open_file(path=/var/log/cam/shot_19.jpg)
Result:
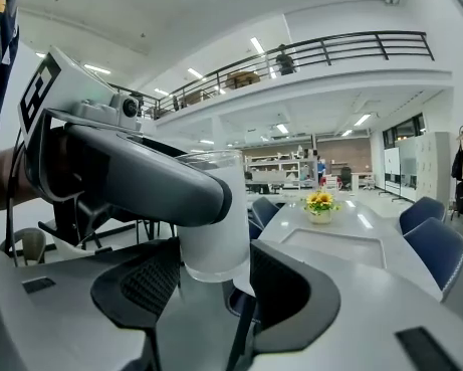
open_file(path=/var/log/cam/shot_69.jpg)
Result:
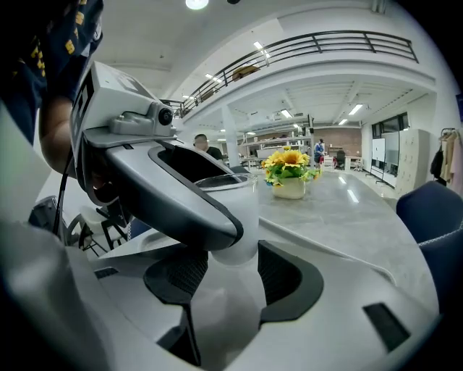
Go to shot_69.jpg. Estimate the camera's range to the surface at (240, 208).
0.06 m.

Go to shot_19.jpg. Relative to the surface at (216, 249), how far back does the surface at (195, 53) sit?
3.57 m.

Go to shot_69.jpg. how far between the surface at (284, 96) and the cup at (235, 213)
3.84 m.

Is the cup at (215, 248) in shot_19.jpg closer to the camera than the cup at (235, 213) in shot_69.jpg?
No.

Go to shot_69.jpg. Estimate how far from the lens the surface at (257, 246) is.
0.07 m.

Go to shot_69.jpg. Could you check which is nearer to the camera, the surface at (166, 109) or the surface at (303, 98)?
The surface at (166, 109).

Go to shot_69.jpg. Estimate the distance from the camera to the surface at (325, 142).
4.57 m.

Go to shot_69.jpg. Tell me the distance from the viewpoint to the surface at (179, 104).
4.08 m.

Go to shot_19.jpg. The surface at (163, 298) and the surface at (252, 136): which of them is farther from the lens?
The surface at (252, 136).

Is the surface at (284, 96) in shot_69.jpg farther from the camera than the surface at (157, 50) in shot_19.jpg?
No.

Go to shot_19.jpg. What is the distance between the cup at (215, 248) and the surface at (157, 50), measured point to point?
6.05 m.

